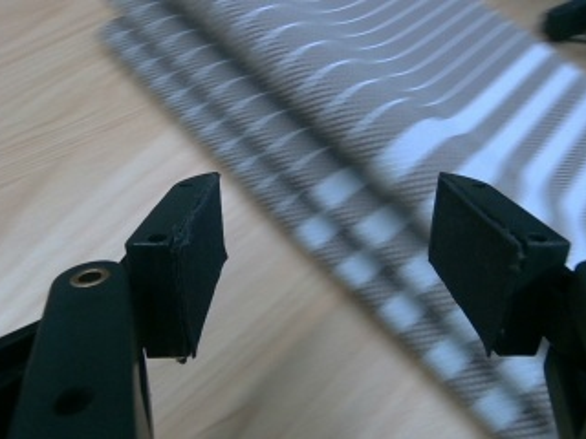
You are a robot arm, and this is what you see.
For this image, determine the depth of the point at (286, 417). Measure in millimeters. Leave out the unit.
147
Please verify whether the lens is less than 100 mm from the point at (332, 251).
Nope
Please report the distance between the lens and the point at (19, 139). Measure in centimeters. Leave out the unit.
19.0
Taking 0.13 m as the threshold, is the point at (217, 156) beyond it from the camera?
Yep
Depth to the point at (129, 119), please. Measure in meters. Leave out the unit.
0.206
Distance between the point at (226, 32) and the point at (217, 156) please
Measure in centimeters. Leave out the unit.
7.0
